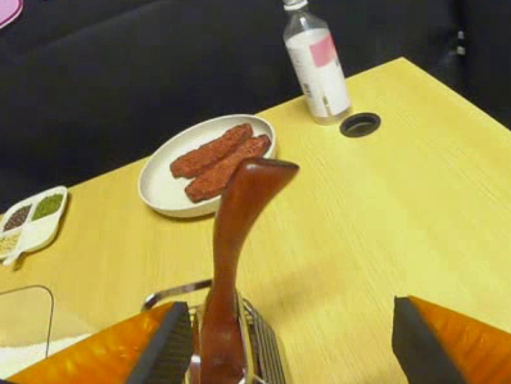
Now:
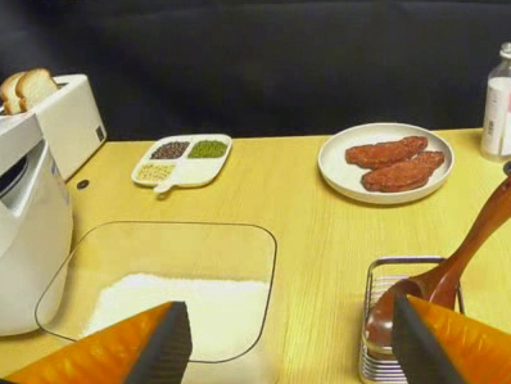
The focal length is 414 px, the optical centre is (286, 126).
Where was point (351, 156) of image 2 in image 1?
[175, 169]
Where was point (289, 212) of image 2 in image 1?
[123, 249]
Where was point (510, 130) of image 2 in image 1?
[330, 86]
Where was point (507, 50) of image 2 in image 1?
[291, 2]
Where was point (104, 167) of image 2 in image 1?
out of view
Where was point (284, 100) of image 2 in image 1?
[110, 129]
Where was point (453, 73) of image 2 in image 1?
[271, 45]
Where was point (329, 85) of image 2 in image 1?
[146, 99]
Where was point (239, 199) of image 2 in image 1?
[79, 249]
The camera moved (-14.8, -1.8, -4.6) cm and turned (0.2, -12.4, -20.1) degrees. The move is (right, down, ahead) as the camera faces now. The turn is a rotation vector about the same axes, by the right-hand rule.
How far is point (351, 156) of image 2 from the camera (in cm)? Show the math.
In image 1: (175, 169)
Lens distortion: too large to triangulate
Estimated depth ≈ 62.9 cm
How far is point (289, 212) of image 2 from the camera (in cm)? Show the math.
In image 1: (123, 249)
Lens distortion: too large to triangulate
Estimated depth ≈ 53.4 cm
